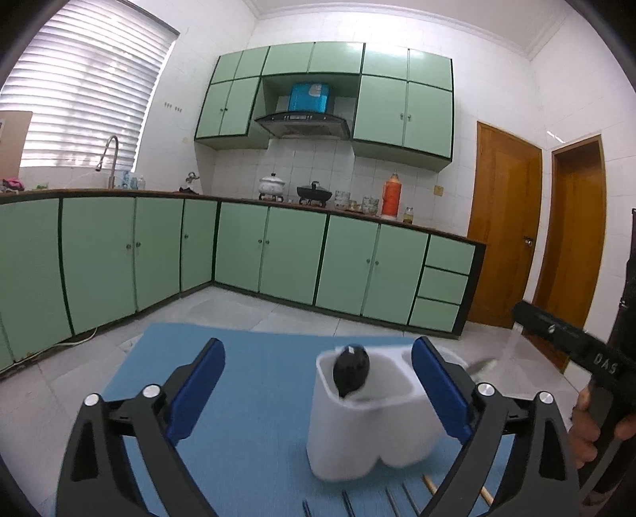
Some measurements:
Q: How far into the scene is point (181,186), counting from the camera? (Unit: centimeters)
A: 192.7
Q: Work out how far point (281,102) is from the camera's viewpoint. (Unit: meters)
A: 2.049
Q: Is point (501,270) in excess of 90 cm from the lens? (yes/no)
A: Yes
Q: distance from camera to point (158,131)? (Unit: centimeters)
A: 145.1
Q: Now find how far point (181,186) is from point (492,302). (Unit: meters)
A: 3.225
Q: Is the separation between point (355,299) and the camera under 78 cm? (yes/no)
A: No
